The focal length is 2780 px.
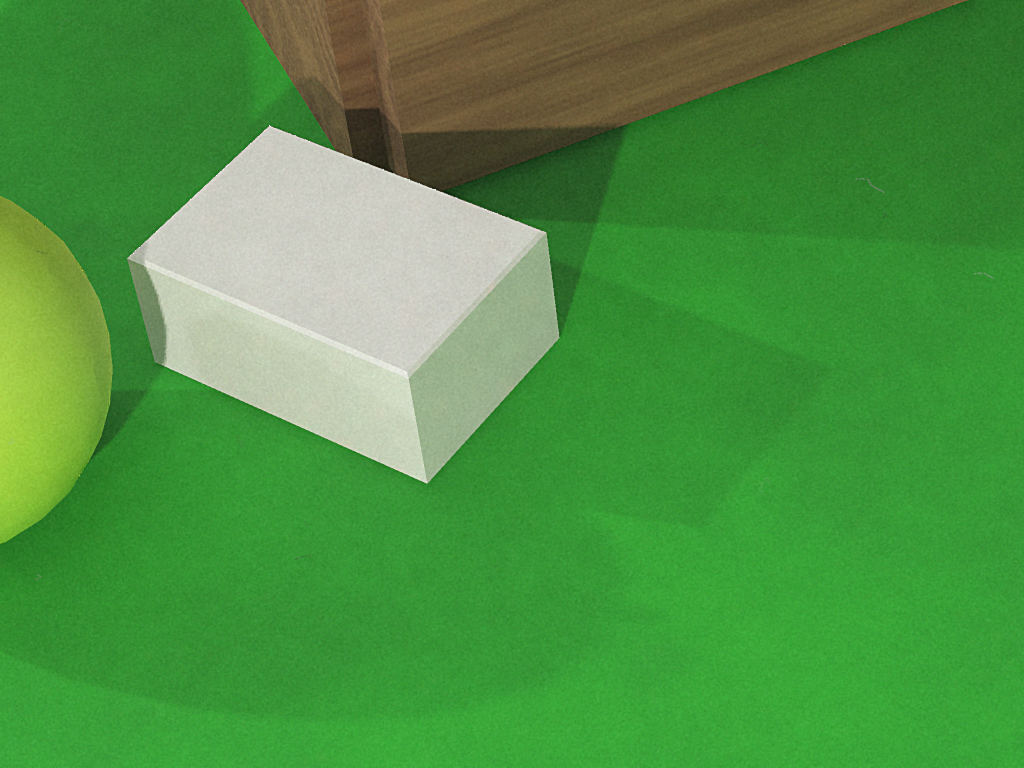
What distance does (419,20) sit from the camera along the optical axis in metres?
0.575

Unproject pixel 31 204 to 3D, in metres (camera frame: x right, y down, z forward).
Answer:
(-0.108, -0.040, 0.623)

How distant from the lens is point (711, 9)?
0.606 meters

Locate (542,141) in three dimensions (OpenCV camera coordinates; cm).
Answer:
(0.7, -5.3, 61.0)

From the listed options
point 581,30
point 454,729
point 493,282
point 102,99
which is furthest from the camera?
point 102,99

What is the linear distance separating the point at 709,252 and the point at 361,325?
0.291ft

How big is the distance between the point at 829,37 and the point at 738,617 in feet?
0.542

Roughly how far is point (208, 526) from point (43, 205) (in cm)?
11.1

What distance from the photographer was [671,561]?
52.9cm

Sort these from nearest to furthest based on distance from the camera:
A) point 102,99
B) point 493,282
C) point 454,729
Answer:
point 454,729 → point 493,282 → point 102,99

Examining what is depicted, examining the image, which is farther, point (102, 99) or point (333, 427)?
point (102, 99)

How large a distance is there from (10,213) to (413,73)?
9.9 centimetres

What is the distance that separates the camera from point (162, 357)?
1.897ft

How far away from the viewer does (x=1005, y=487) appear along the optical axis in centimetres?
53.4

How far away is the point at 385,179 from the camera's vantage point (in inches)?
22.39

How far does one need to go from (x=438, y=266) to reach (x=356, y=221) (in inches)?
0.90

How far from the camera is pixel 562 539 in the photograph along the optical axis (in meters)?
0.536

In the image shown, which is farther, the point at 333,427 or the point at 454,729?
the point at 333,427

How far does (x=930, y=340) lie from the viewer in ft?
1.851

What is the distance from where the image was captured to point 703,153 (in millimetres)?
612

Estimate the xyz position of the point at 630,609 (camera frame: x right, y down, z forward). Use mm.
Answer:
(22, 42, 522)

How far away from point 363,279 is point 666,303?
0.069 meters

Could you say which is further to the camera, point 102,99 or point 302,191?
point 102,99
